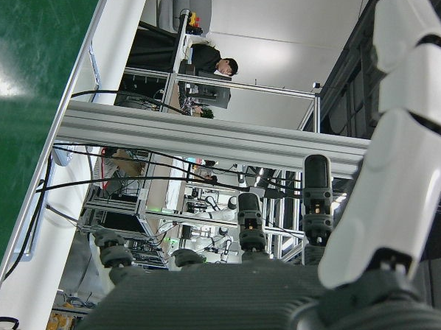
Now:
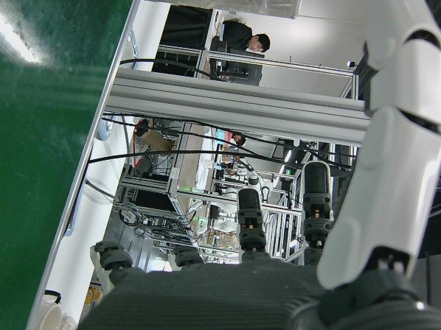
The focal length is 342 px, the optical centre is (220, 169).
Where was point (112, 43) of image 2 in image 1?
[60, 83]
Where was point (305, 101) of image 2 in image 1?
[247, 130]
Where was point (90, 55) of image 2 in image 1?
[37, 97]
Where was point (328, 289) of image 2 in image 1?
on the gripper
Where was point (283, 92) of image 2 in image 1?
[227, 122]
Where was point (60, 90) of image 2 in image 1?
[6, 131]
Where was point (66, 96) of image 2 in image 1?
[13, 135]
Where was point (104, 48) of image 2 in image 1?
[51, 89]
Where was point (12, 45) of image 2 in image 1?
out of view
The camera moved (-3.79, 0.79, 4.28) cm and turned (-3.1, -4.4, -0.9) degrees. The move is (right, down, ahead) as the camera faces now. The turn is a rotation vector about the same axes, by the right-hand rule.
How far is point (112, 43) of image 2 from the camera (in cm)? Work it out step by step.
In image 1: (60, 83)
Lens distortion: small
Without the rotation = (60, 83) rotated by (3.1, 4.4, 0.9) degrees = (90, 64)
Parallax in x = 90 − 112 = -22 px
Pixels from centre = 90 − 220 = -130 px
Depth = (focal length × move right − pixels from centre × move ahead) / parallax = (342 × (-3.79) − (-130) × 4.28) / (-22) = (-1296.18 − (-556.4)) / (-22) = -739.78 / (-22) = 33.6 cm
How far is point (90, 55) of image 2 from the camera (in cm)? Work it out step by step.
In image 1: (37, 97)
Lens distortion: small
Without the rotation = (37, 97) rotated by (3.1, 4.4, 0.9) degrees = (69, 78)
Parallax in y = 78 − 55 = 23 px
Pixels from centre = 78 − 169 = -91 px
Depth = (focal length × move down − pixels from centre × move ahead) / parallax = (342 × 0.79 − (-91) × 4.28) / 23 = (270.18 − (-389.48)) / 23 = 659.66 / 23 = 28.7 cm
